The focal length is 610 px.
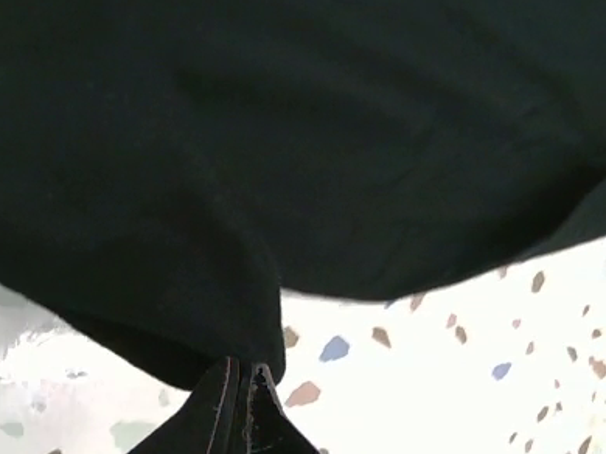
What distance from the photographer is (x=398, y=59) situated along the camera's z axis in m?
0.295

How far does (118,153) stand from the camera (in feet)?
0.693

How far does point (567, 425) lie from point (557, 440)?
0.015 m

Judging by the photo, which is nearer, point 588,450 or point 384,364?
point 384,364

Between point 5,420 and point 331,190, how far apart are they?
16.2 centimetres

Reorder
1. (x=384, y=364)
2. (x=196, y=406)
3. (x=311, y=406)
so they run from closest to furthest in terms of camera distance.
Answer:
(x=196, y=406), (x=311, y=406), (x=384, y=364)

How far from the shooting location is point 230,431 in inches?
3.76

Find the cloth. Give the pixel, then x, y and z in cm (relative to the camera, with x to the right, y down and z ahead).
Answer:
(233, 112), at (-2.8, -4.5, 24.3)

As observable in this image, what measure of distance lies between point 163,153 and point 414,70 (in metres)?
0.140

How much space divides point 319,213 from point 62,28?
0.128m

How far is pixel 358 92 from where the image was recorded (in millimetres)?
281

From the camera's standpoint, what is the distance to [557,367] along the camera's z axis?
0.403 m

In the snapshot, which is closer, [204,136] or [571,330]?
[204,136]

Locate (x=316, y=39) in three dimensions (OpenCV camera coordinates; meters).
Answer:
(0.005, -0.079, 0.265)

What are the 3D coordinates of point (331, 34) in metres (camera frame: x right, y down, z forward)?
(0.012, -0.083, 0.270)

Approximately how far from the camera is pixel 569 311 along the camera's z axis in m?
0.407

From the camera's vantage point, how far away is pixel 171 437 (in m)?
0.091

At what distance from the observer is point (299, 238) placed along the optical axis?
0.878 feet
